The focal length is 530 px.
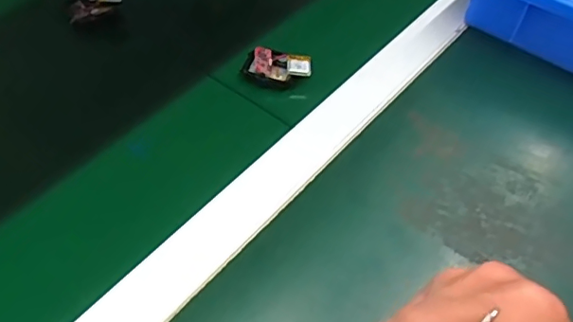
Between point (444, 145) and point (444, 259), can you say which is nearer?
point (444, 259)

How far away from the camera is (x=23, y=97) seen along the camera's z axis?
3.576 ft

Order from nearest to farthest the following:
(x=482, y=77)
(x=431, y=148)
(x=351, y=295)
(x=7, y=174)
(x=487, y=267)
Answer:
(x=487, y=267)
(x=351, y=295)
(x=431, y=148)
(x=482, y=77)
(x=7, y=174)

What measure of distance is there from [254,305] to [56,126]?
0.98 metres

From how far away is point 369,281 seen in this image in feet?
1.10

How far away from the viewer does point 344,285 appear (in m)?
0.33

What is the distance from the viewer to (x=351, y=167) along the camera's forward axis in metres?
0.39

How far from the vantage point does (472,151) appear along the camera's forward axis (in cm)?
41.5

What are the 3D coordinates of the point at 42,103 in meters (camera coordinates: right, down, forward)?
(-0.518, -0.121, 1.104)

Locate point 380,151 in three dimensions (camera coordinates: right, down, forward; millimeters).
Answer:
(69, -7, 399)

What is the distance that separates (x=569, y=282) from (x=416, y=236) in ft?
0.32

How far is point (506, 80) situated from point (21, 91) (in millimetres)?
956

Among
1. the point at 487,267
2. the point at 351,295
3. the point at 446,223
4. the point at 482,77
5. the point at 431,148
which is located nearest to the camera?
the point at 487,267

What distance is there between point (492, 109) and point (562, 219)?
12.0 cm

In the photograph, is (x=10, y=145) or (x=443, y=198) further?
(x=10, y=145)

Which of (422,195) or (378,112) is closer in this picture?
(422,195)

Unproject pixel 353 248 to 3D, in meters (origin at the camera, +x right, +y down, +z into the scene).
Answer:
(0.044, 0.057, 0.348)

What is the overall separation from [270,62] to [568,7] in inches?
9.34

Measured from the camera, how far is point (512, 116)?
0.46m

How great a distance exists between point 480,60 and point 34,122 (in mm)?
944

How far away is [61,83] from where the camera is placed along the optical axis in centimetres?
111.3

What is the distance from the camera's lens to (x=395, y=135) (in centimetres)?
41.2

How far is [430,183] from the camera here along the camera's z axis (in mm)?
388
